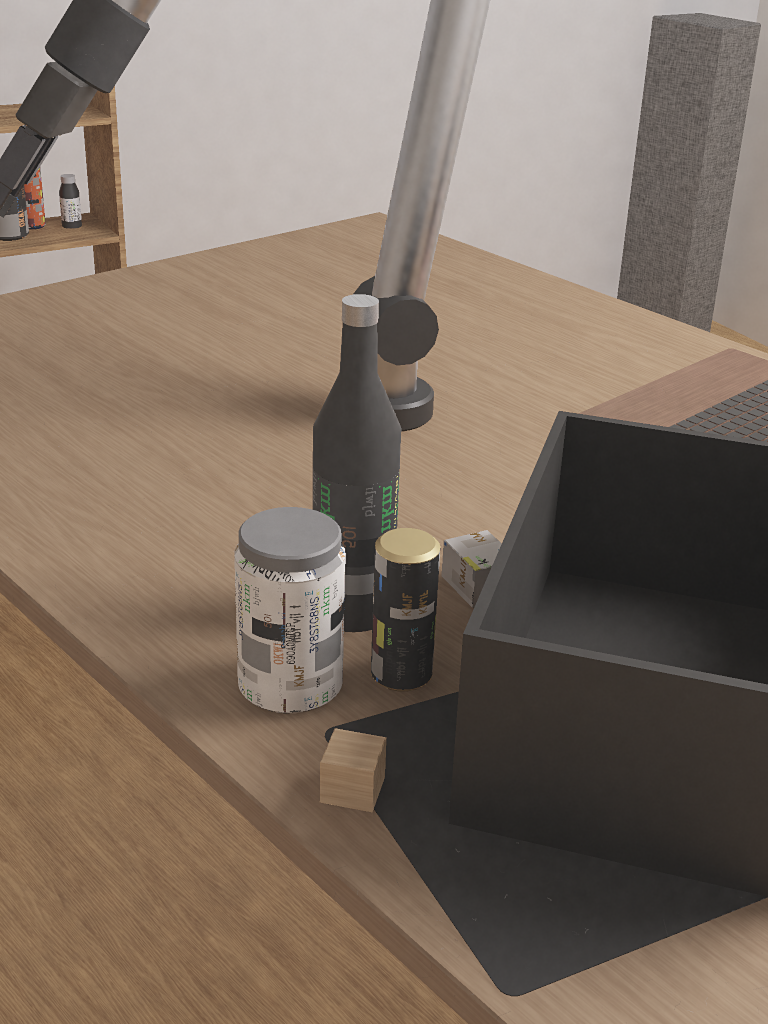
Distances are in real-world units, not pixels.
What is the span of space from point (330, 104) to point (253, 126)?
0.754 ft

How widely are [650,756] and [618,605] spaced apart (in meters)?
0.35

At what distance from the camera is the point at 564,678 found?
866 mm

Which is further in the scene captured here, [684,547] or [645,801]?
[684,547]

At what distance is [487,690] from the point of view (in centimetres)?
88.9

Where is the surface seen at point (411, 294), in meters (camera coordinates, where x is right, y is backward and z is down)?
(0.031, -1.474, -0.248)

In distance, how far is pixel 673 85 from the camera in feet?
12.73

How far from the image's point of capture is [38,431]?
1504mm

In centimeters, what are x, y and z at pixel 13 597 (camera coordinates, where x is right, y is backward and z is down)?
(-35.3, -123.3, 8.1)

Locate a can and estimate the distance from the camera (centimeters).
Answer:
[404,608], 104.9 centimeters

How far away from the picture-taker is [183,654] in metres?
1.13

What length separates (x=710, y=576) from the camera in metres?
1.22

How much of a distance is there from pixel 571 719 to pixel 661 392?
83.5 centimetres

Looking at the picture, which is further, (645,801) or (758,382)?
(758,382)

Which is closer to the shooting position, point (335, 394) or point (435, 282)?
point (335, 394)

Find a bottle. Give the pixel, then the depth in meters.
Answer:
(358, 457), 1.083 meters

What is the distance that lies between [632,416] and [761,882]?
2.509ft

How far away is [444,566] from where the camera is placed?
124.6 cm

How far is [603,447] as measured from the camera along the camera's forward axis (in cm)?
118.7
